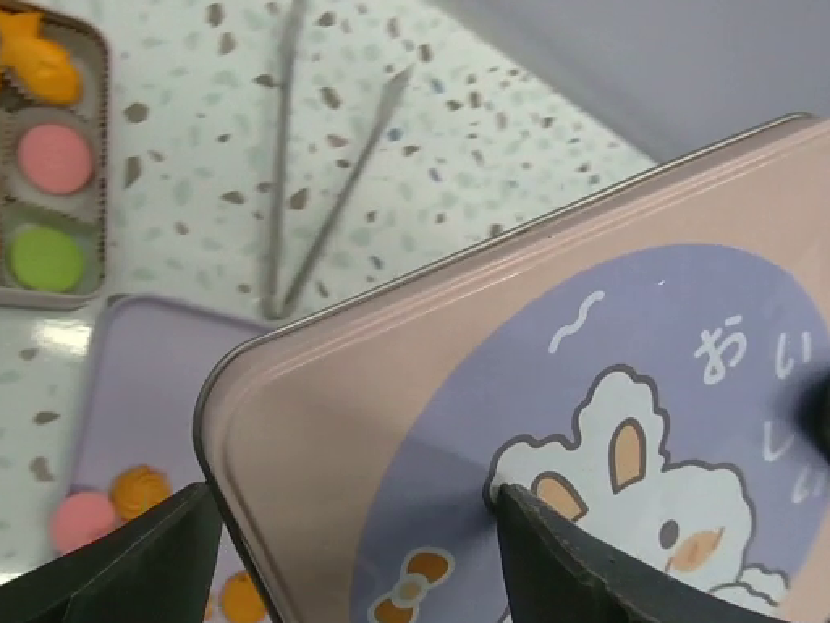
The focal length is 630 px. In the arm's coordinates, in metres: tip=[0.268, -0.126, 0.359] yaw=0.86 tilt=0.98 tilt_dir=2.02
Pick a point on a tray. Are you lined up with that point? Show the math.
Tray: pixel (146, 389)
Spot straight below the gripper: (355, 497)
Error right in the image ≈ 0.018 m, after correcting for the viewing angle (in raw pixels, the point is left of the landing spot)
Error up in the image ≈ 0.036 m
Image right, in the arm's axes = (cos(yaw), sin(yaw)) = (cos(0.86), sin(0.86)) = (0.652, 0.758)
Image up, in the arm's axes = (-sin(yaw), cos(yaw)) = (-0.758, 0.652)
Move = error right × image right + error up × image up = 0.018 × (0.652, 0.758) + 0.036 × (-0.758, 0.652) = (-0.016, 0.037) m
Target = tip + move = (0.268, -0.126) + (-0.016, 0.037) = (0.252, -0.089) m
Length of the move = √((-0.016)² + 0.037²) = 0.040 m
Lined up (within 0.02 m)? 0.040 ≥ 0.02, so no
